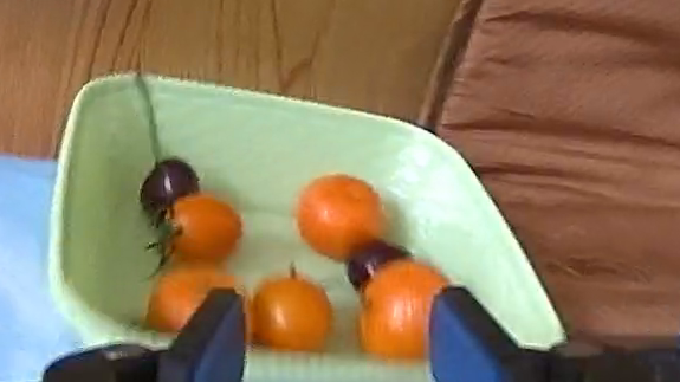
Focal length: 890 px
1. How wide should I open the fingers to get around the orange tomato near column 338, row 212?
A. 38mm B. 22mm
A. 38mm
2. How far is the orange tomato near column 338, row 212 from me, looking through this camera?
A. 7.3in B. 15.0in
B. 15.0in
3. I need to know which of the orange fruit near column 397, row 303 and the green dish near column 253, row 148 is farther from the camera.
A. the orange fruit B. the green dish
B. the green dish
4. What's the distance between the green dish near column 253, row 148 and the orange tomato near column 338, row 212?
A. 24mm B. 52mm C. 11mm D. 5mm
B. 52mm
